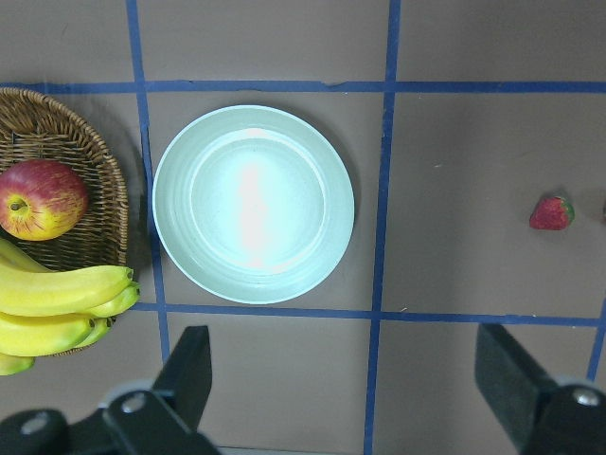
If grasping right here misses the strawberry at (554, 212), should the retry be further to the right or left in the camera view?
right
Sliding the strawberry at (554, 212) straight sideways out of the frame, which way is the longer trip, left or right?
left
